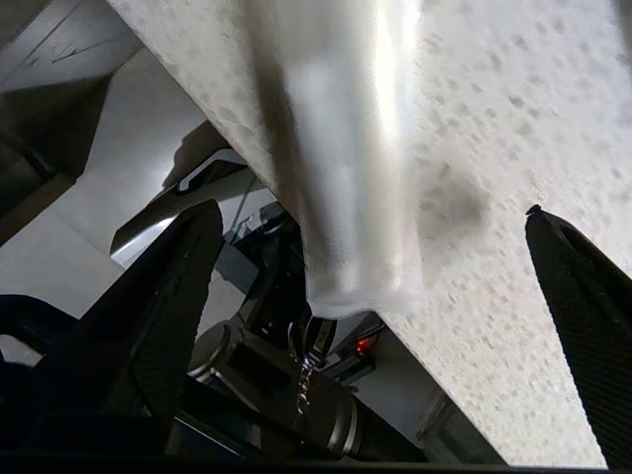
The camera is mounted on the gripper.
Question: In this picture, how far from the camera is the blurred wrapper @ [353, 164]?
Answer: 0.119 meters.

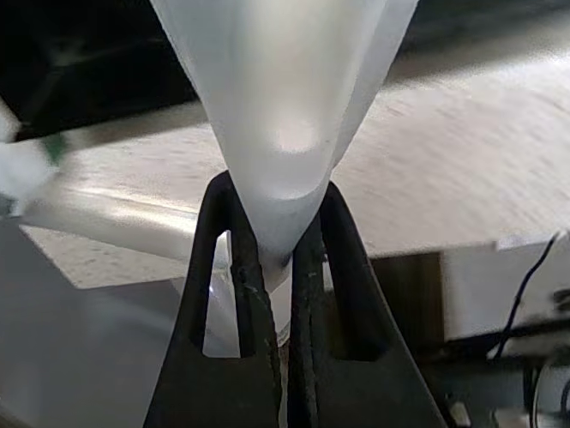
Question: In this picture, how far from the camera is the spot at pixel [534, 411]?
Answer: 0.395 meters.

